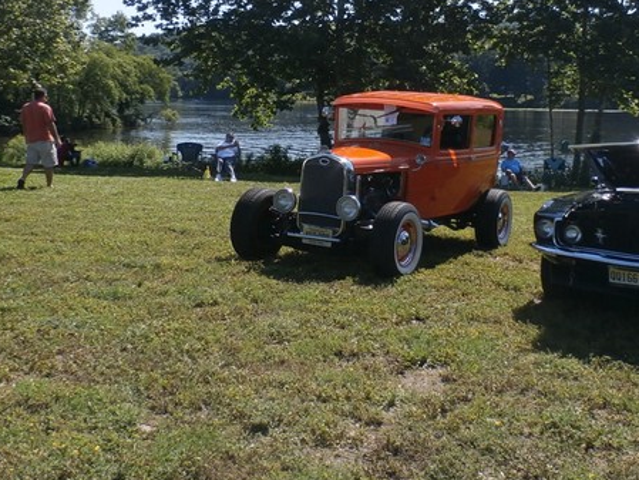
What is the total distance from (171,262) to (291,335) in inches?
106

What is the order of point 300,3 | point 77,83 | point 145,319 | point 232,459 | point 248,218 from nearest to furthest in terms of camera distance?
point 232,459, point 145,319, point 248,218, point 300,3, point 77,83

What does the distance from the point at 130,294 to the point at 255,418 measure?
115 inches

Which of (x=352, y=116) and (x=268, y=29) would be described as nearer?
(x=352, y=116)

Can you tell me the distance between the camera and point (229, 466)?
3.99 m

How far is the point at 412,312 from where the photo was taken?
664 centimetres

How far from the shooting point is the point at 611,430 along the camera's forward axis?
171 inches

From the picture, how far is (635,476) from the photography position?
12.6 ft

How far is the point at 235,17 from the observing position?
25565 mm

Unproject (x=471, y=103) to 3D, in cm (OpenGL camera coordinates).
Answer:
(191, 171, -940)

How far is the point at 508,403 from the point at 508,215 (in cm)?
560

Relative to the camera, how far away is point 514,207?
49.5 ft

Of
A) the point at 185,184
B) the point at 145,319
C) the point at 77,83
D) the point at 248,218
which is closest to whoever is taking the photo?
the point at 145,319

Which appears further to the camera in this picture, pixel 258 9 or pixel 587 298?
pixel 258 9

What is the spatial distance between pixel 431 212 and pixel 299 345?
3.85 m

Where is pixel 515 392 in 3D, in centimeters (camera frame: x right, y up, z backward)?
(126, -98, -491)

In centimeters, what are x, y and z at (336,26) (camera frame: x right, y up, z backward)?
(58, 724, -2569)

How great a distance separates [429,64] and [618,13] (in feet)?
22.9

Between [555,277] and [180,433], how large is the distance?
3856 mm

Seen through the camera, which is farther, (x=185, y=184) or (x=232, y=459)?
(x=185, y=184)

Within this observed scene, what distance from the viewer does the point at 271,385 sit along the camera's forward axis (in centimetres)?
502

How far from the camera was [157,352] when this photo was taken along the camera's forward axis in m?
5.59

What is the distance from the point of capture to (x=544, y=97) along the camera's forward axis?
30252 mm
